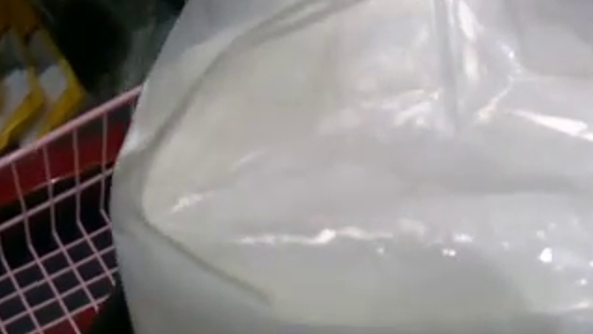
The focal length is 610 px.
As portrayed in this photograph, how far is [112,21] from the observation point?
843 millimetres

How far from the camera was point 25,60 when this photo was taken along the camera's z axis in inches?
30.87

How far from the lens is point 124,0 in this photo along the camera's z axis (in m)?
0.86

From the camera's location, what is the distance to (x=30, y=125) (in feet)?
2.50
